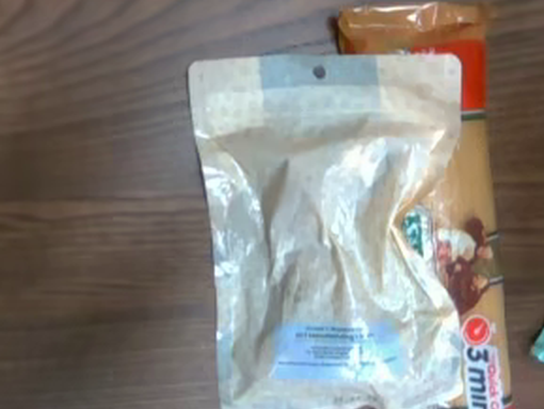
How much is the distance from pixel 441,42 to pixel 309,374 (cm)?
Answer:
21.4 centimeters
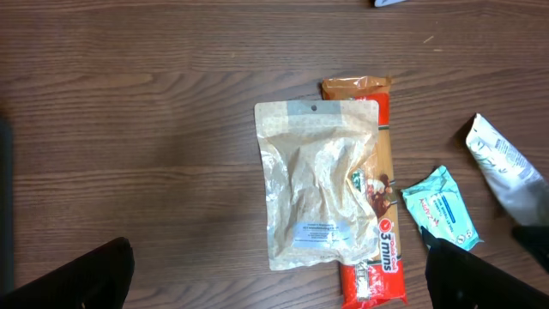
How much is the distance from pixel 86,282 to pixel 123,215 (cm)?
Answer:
33.8 centimeters
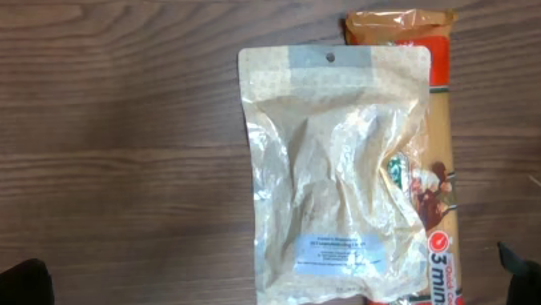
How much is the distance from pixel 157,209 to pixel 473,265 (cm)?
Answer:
30.3 centimeters
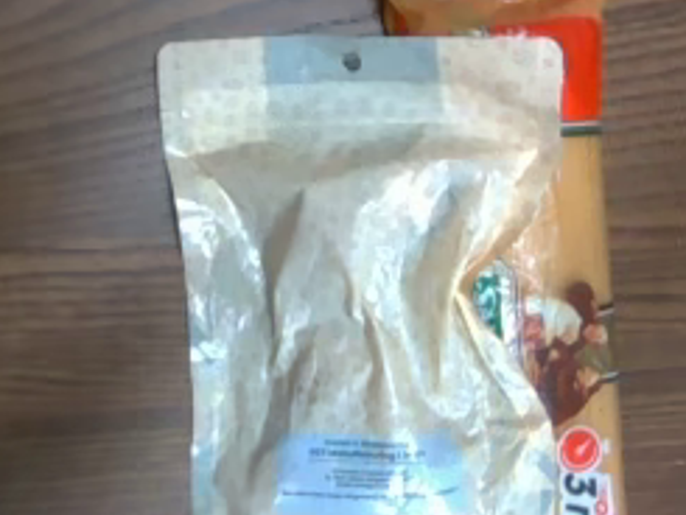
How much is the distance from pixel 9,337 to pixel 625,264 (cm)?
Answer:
27.3 centimeters
